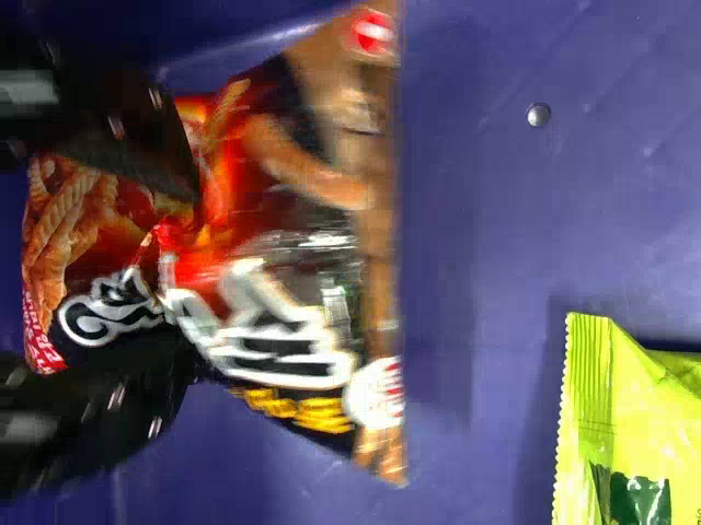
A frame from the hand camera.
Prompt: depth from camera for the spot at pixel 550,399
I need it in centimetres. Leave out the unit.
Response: 17.0

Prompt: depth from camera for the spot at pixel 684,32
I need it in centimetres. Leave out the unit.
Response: 14.9

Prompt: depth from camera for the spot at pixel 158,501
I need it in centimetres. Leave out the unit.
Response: 25.4

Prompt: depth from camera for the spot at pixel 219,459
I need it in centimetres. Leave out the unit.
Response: 23.6

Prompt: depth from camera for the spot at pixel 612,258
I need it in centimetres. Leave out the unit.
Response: 16.1

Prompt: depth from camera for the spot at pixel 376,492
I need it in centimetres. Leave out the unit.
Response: 20.1

